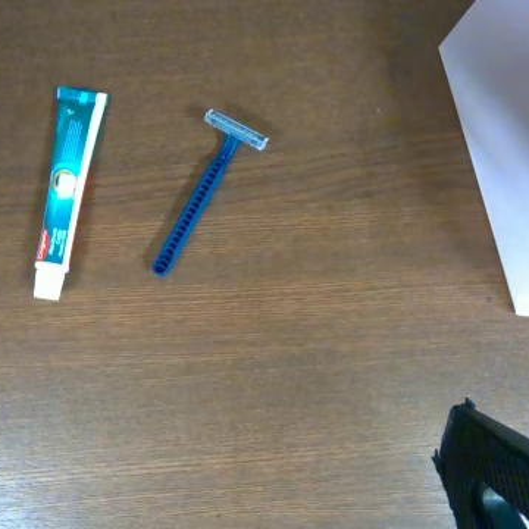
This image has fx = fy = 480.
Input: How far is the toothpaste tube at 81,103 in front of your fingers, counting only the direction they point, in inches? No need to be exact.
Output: 11 in in the pointing direction.
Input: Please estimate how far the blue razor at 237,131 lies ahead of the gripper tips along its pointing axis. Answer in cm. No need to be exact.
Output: Estimated 25 cm.
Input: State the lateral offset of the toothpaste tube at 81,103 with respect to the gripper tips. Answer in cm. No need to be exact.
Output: My estimate is 9 cm left.
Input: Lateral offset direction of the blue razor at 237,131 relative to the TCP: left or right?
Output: That's right.
